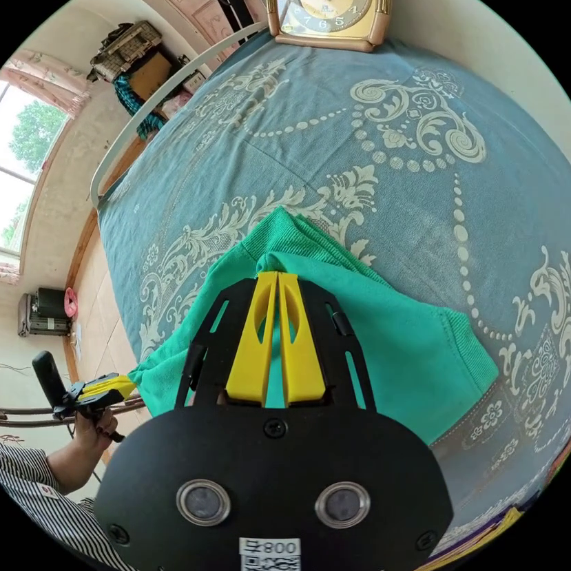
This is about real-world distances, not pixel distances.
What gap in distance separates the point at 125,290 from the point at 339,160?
0.647 m

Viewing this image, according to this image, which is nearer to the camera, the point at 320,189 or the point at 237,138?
the point at 320,189

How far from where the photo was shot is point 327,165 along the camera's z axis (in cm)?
30.8

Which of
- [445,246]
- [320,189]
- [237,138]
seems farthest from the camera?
[237,138]

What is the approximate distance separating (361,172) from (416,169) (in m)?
0.100

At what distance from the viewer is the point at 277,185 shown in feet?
1.106

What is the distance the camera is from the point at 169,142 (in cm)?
50.6

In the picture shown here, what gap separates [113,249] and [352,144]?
79.4cm

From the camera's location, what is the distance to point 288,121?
34.8 centimetres

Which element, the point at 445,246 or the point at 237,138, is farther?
the point at 237,138

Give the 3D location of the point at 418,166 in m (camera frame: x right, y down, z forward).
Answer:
(0.234, -0.203, 0.252)

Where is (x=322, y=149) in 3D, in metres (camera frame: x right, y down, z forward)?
(0.074, -0.261, 0.314)

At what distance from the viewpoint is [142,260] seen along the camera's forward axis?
445 mm

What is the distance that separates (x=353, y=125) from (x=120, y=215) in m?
0.805

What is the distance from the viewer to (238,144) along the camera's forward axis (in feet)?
1.263

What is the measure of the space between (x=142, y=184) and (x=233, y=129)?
399 millimetres

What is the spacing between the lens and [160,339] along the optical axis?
1.260ft

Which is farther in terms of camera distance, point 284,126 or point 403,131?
point 284,126

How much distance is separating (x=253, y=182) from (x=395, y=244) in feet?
0.946

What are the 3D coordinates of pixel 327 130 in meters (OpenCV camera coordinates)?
(0.090, -0.315, 0.315)

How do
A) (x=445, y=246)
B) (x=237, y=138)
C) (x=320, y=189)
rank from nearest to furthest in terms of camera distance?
(x=445, y=246) < (x=320, y=189) < (x=237, y=138)

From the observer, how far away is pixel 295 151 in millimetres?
333

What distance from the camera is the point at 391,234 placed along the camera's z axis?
26.3 centimetres
